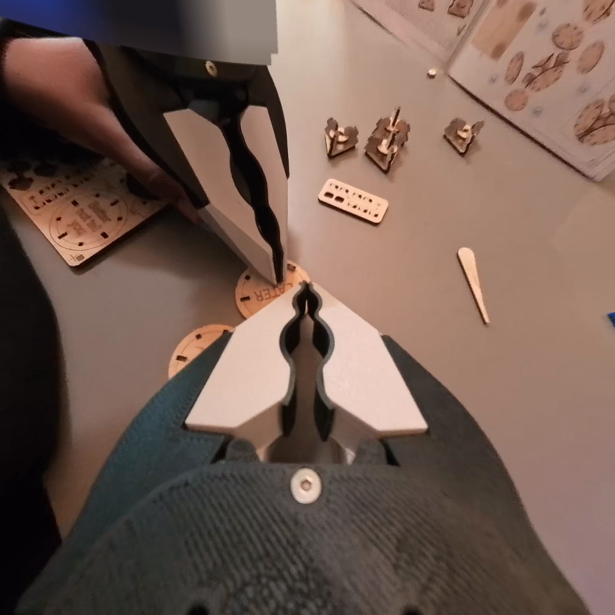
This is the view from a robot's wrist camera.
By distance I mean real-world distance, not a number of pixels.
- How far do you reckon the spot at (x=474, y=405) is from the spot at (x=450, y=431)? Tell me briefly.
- About 121 millimetres.
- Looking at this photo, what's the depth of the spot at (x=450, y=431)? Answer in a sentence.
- That's 63 millimetres.
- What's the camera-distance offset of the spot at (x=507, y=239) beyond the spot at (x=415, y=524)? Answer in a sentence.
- The spot at (x=507, y=239) is 160 millimetres farther back.
